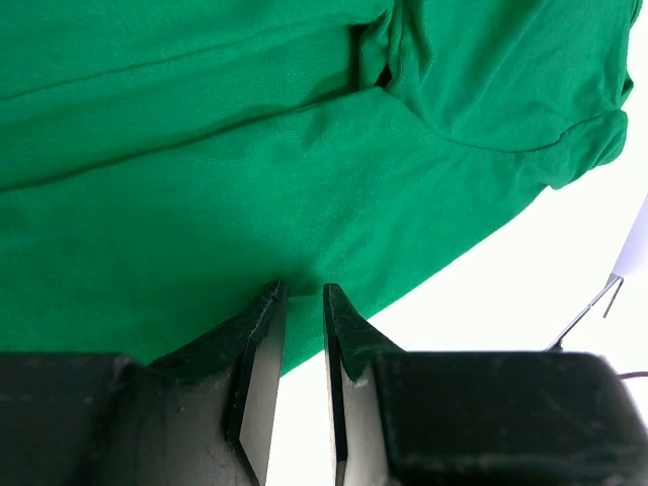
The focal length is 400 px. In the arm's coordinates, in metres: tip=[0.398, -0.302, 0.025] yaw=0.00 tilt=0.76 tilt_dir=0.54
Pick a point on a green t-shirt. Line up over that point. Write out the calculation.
Green t-shirt: pixel (204, 151)
Spot straight below the gripper: (298, 289)
Error right in the picture ≈ -0.029 m
Error up in the picture ≈ 0.058 m
Picture right, in the arm's axes = (cos(yaw), sin(yaw)) = (cos(0.00), sin(0.00)) = (1.000, 0.000)
Picture up, in the arm's axes = (-sin(yaw), cos(yaw)) = (0.000, 1.000)
Move = error right · picture right + error up · picture up = -0.029 · (1.000, 0.000) + 0.058 · (0.000, 1.000) = (-0.029, 0.058) m
Target = tip + move = (0.398, -0.302) + (-0.029, 0.058) = (0.369, -0.244) m
Length of the move = √((-0.029)² + 0.058²) = 0.065 m
Lined up before the move (within 0.02 m)? 0.065 ≥ 0.02, so no
